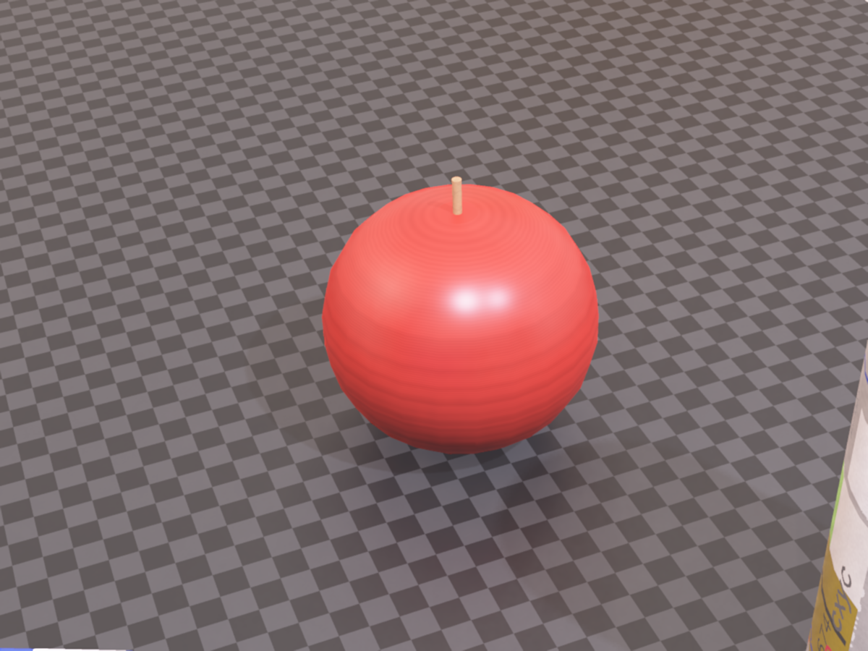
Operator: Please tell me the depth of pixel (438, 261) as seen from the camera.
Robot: ~36.0 centimeters
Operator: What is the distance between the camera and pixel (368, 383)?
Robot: ~36.9 centimeters
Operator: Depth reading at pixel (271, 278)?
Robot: ~47.3 centimeters
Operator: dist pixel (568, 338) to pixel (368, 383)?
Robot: ~5.4 centimeters
